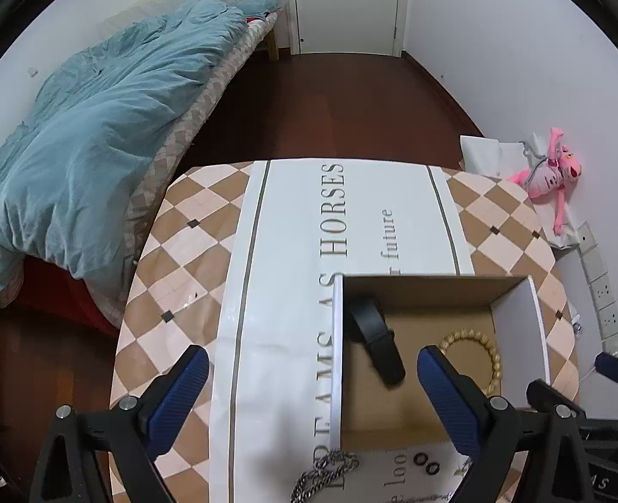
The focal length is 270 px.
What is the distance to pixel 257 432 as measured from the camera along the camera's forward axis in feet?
0.62

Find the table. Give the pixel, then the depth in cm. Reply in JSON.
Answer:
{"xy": [172, 280], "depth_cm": 26.9}

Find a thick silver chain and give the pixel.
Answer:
(325, 474)

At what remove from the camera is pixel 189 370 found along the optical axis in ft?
0.28

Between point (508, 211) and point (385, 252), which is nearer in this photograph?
point (385, 252)

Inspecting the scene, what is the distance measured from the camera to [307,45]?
1725 millimetres

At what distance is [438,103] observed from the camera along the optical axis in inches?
51.30

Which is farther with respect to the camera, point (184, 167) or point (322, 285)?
point (184, 167)

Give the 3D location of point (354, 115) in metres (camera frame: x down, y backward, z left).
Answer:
(-0.689, -1.196, -0.225)

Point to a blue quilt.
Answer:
[94,134]

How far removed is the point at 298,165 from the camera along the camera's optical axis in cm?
35.0

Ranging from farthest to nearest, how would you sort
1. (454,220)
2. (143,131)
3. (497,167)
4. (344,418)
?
(497,167) > (143,131) > (454,220) > (344,418)

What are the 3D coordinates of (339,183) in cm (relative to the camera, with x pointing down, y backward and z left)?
(-8.7, -32.8, -3.8)

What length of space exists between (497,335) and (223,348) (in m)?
0.28

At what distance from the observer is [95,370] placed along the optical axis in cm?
60.5

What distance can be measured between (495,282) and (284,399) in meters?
0.21

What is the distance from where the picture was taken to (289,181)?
1.098 ft

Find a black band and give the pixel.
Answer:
[376, 338]

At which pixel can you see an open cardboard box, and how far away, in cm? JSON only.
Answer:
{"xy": [520, 319], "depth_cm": 17.8}

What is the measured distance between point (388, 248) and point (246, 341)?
174 millimetres

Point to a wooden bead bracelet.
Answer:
(484, 351)

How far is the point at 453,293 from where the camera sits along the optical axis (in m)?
0.20

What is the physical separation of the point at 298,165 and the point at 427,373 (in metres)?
0.31
